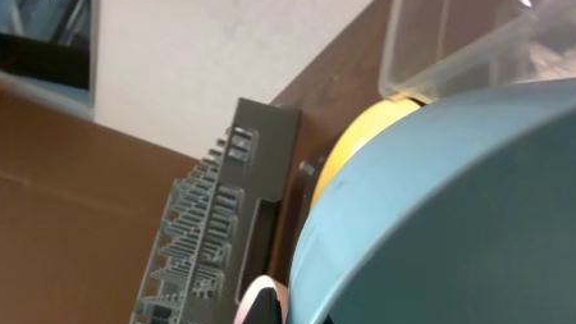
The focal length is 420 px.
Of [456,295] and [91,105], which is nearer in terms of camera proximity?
[456,295]

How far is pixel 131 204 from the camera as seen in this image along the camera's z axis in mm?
1120

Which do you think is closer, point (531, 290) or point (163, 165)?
point (531, 290)

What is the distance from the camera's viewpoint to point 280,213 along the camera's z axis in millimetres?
594

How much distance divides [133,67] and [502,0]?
2.380ft

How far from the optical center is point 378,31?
50.6cm

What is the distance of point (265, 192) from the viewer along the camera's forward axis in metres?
0.603

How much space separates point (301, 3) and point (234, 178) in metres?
0.265

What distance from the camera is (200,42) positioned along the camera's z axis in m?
0.722

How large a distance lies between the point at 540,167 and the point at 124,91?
0.952m

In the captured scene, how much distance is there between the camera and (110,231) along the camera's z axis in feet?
3.543

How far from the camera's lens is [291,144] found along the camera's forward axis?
25.40 inches

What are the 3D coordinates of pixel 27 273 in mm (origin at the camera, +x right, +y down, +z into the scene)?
(-633, 271, 983)

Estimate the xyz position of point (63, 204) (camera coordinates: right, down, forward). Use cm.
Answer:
(-58.2, 11.0, 105.7)

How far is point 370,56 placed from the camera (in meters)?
0.503

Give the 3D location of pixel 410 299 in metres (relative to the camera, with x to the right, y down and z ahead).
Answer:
(0.040, 0.045, 0.135)

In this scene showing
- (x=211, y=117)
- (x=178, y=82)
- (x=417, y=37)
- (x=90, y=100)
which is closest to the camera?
(x=417, y=37)

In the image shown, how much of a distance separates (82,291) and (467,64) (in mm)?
1084

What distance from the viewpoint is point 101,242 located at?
106.4 cm

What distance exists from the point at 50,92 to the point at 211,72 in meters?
0.583

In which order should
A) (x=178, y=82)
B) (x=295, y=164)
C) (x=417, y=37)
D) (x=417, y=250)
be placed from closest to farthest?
1. (x=417, y=250)
2. (x=417, y=37)
3. (x=295, y=164)
4. (x=178, y=82)

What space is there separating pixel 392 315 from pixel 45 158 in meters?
1.157

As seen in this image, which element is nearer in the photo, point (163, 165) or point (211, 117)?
point (211, 117)
